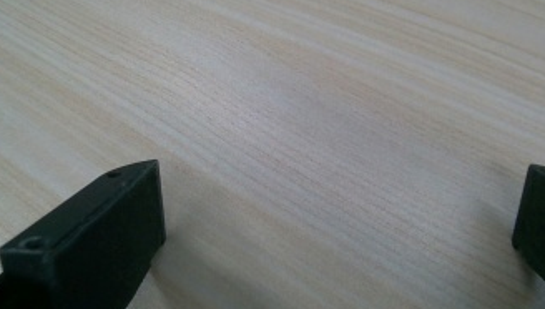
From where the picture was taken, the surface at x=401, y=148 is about 11 cm away.
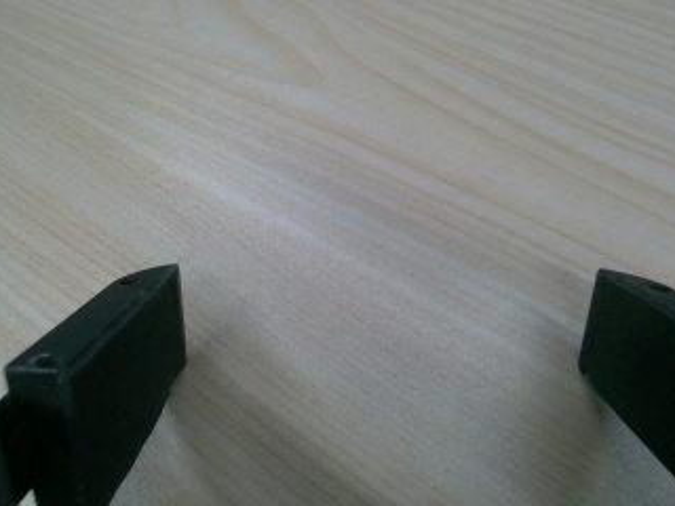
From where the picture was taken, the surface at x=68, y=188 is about 12 cm away.
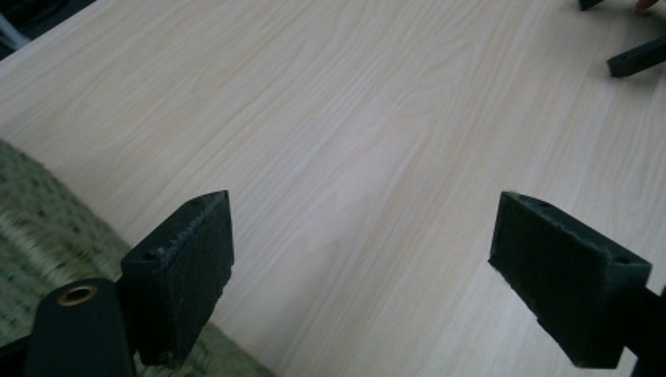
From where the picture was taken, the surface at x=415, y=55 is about 32 cm away.
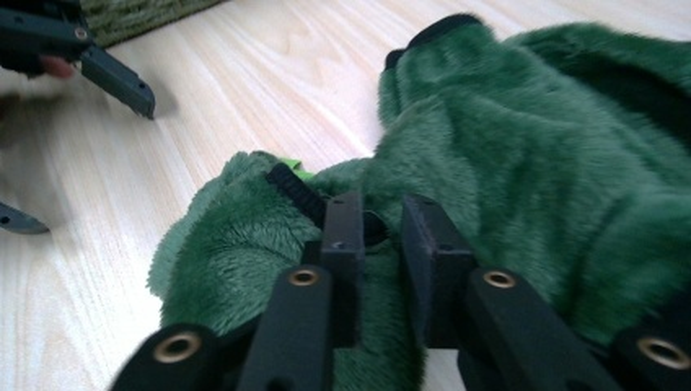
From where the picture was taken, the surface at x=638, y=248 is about 10 cm away.
